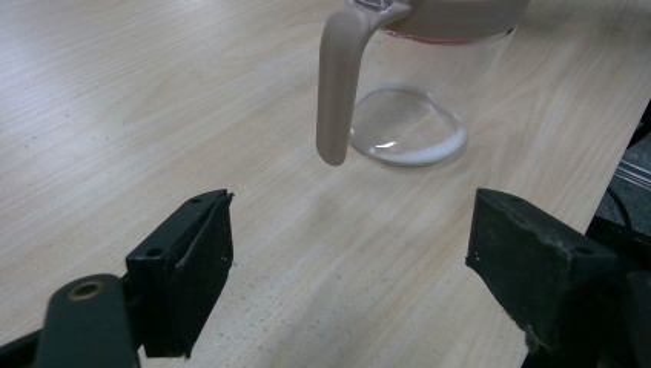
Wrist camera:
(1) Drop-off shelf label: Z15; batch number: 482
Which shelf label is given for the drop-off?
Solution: The drop-off shelf label is Z15.
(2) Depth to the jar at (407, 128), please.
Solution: Maybe 6.9 inches.
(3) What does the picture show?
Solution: It shows a robot gripper's dark fingers open in front of a clear, handled container on a wood-grain table.
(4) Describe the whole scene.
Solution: A clear container with a greyish-beige handle and rim stands on a light wood-grain table. Two dark gripper fingers reach in from the lower left and lower right. A dark area beyond the table's edge is visible at the right.
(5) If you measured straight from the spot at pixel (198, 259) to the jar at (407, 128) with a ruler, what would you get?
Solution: They're about 5.1 inches apart.
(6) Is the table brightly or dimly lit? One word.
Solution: Brightly
